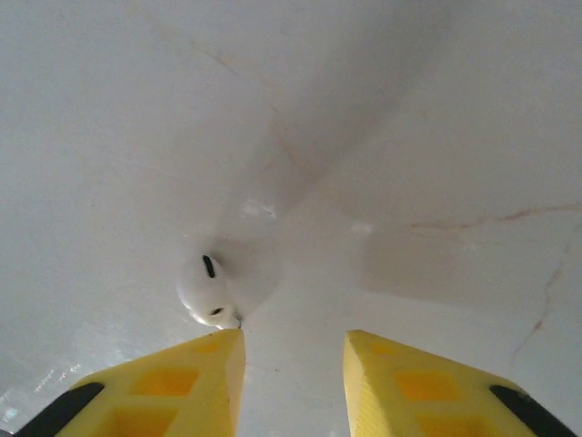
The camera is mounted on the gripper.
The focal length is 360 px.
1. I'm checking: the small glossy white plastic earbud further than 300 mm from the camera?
No
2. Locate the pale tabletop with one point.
(437, 128)
